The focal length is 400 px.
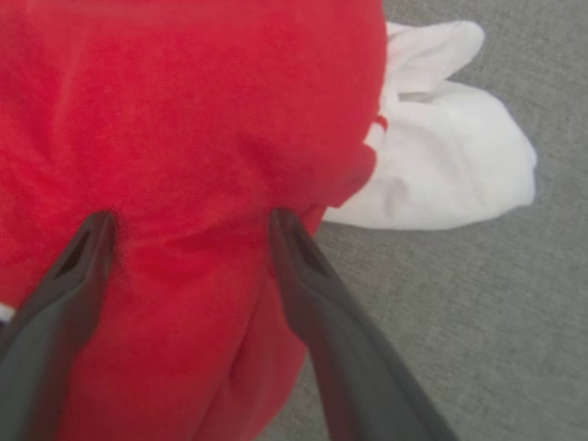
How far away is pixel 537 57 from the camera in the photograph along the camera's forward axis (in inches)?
6.97

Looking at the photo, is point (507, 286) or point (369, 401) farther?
point (507, 286)

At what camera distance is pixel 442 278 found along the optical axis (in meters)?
0.155

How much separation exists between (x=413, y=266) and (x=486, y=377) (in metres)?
0.044

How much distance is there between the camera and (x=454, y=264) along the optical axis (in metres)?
0.156

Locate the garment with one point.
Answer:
(146, 78)

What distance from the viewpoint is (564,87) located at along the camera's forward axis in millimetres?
177

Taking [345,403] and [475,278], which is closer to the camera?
[345,403]

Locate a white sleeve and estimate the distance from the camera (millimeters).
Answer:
[443,158], 133 millimeters

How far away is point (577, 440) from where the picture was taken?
155mm

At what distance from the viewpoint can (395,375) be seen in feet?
0.223

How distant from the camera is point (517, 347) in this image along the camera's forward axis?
156 millimetres

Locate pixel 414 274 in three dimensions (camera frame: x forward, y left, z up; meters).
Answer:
(0.154, -0.042, -0.019)

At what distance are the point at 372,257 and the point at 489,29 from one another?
0.110 metres

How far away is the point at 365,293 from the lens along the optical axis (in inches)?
5.90

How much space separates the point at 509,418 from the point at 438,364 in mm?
30

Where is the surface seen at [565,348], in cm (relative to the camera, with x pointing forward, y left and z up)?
(15.9, -9.4, -4.4)

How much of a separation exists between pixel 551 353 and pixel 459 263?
0.044 m
